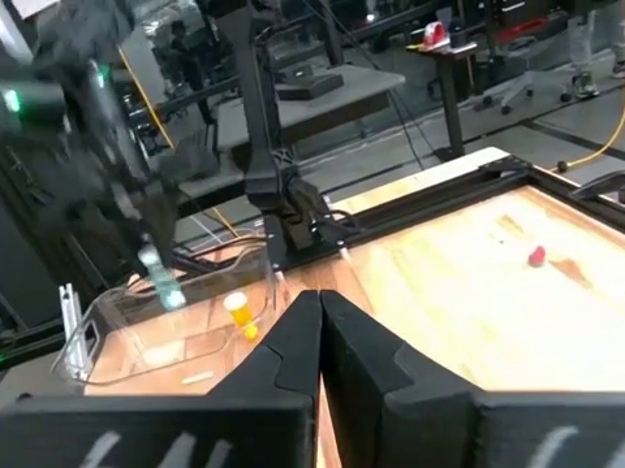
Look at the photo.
Give a pixel on the orange bottle, and its distance along the optical axis in metres. If something is missing from the image, reply "None".
=> (x=236, y=312), 0.53 m
Work out how far the spot at pixel (x=561, y=55) is from the spot at pixel (x=542, y=64). Use metres. Number only.
=> 0.15
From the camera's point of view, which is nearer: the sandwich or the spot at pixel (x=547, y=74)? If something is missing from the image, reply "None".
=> None
